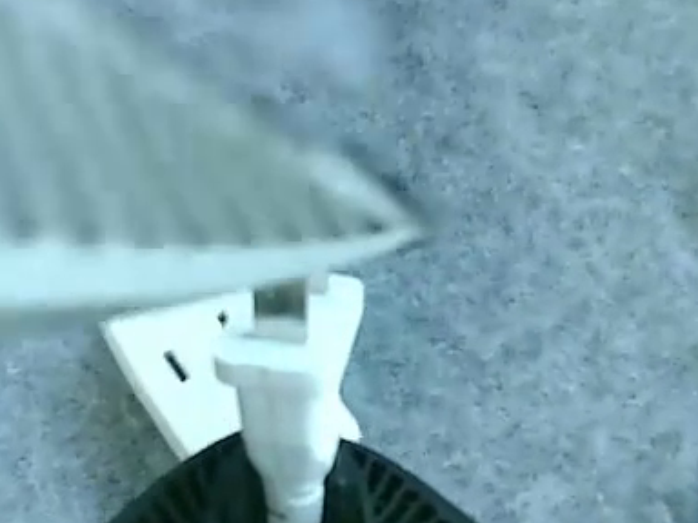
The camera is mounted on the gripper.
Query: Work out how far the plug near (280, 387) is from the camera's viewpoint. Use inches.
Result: around 3.9 inches
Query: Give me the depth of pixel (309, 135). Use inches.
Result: around 7.1 inches
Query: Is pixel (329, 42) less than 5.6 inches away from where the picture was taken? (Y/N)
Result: N
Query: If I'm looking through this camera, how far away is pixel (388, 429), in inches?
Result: around 6.4 inches
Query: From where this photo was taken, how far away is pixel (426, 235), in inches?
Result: around 6.8 inches
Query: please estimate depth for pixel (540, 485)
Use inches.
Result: around 6.3 inches
